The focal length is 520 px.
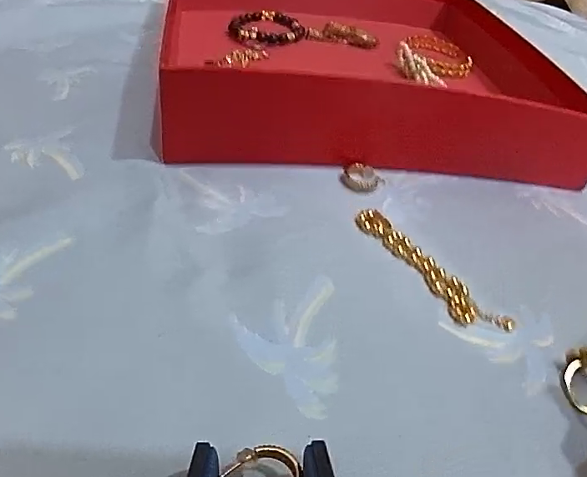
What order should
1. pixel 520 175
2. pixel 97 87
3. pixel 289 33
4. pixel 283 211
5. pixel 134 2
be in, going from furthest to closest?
1. pixel 134 2
2. pixel 289 33
3. pixel 97 87
4. pixel 520 175
5. pixel 283 211

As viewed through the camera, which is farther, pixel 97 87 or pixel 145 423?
pixel 97 87

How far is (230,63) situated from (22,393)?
0.823 ft

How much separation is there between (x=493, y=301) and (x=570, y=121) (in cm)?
12.1

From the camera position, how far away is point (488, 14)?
1.203ft

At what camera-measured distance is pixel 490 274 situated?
20.3cm

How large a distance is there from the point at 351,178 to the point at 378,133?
0.084ft

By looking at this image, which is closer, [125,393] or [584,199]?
[125,393]

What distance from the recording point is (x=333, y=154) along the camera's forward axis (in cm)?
23.9

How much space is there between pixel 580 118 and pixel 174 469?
0.251m

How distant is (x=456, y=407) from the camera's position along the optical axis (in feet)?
0.495

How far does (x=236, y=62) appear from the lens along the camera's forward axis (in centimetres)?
32.5

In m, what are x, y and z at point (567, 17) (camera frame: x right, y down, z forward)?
(0.327, -0.276, 0.515)

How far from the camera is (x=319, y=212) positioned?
0.215m

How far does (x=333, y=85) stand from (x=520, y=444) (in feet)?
0.515

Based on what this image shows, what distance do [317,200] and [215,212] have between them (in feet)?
0.148

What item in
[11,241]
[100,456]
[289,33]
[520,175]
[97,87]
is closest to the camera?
[100,456]

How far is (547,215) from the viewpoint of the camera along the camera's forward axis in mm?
246

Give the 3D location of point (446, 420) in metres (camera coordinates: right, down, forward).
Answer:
(0.048, 0.055, 0.146)

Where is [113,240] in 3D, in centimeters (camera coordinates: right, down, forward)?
(-6.8, -0.1, 18.7)

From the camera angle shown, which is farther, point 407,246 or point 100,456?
point 407,246

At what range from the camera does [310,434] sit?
0.137 m

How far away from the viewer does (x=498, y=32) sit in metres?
0.356
